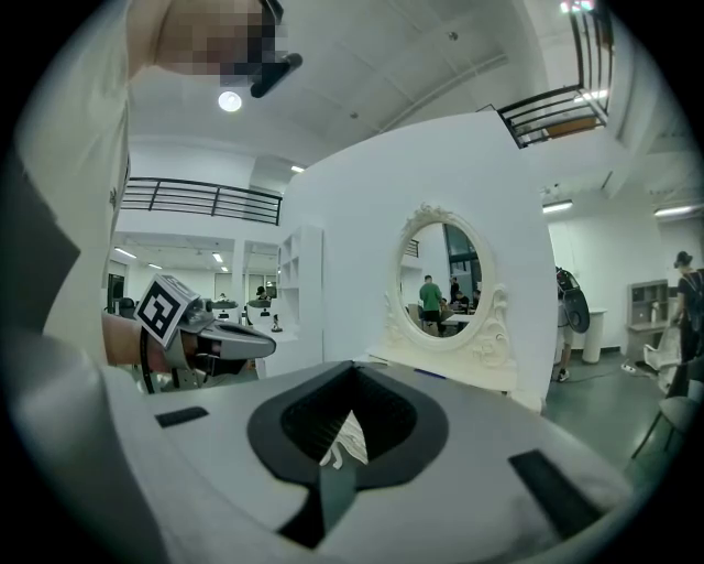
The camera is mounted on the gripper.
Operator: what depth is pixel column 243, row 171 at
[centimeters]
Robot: 341.9 cm
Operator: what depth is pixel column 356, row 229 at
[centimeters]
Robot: 127.1 cm
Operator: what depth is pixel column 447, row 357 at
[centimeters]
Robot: 65.4 cm
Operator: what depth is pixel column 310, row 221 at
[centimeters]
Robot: 207.3 cm
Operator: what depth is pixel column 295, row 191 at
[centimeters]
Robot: 285.0 cm
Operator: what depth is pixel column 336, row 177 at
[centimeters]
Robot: 161.9 cm
